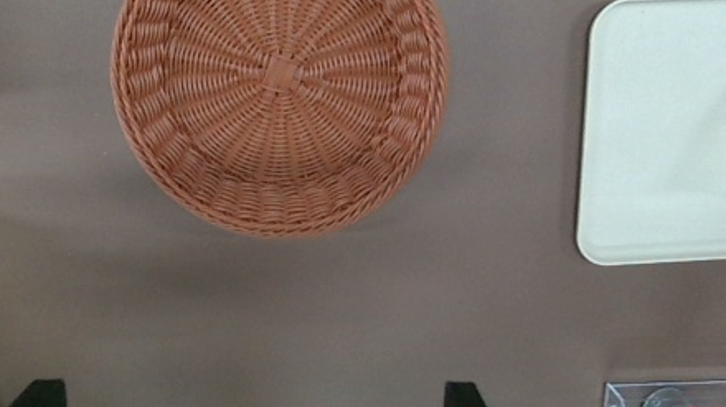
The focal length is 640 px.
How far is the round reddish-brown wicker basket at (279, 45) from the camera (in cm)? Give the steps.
Actual span ~ 28.8 cm
Edges: (113, 67), (446, 67)
Apparent span = 446 - 113 = 333 px
Distance = focal length * actual span / apparent span = 640 * 28.8 / 333 = 55.4 cm
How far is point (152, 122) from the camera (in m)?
0.59
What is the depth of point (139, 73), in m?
0.57
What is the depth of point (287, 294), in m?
0.67
